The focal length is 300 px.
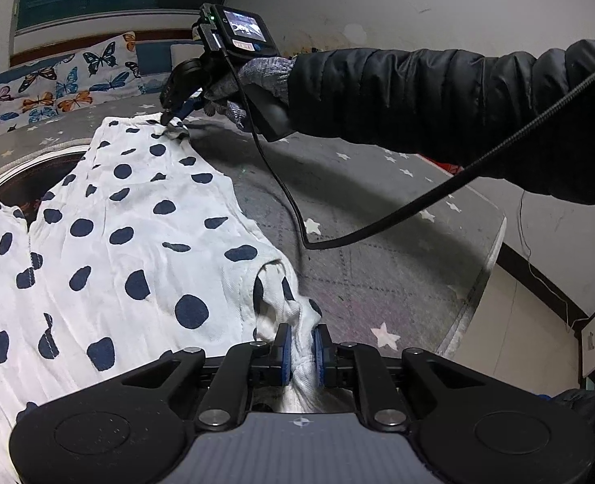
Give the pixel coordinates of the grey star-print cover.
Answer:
[382, 233]

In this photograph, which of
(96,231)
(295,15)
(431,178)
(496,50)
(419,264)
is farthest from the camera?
(295,15)

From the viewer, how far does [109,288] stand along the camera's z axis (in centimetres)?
15.5

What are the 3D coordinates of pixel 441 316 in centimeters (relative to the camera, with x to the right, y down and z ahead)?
(10.8, 5.5, 20.2)

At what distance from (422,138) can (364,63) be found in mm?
84

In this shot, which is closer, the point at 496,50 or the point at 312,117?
the point at 312,117

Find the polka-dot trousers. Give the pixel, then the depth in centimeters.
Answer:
[111, 233], 19.2 centimeters

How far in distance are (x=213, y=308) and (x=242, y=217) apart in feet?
0.314

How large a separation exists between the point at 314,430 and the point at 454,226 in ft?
1.040

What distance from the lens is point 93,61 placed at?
1.222 metres

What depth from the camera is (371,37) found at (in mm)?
1627

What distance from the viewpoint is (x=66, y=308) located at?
138 millimetres

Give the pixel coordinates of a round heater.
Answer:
(38,180)

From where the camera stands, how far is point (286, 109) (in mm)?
277

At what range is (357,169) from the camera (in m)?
0.372

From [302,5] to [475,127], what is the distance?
241.3 cm

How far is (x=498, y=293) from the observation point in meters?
1.375

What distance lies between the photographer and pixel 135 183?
24.7 centimetres

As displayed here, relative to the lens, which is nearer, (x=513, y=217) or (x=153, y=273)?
(x=153, y=273)

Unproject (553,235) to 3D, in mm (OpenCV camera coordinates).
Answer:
(1441, -57, 1242)
